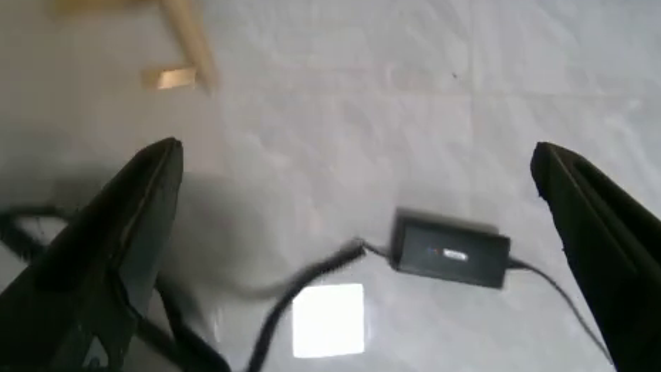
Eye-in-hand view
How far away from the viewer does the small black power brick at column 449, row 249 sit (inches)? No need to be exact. 32in
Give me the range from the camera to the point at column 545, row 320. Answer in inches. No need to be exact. 35in
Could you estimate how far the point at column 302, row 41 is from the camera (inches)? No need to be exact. 32in
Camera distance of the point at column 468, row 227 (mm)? 853mm
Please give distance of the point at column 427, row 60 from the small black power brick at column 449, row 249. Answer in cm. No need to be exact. 34cm
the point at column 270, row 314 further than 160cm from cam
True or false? False
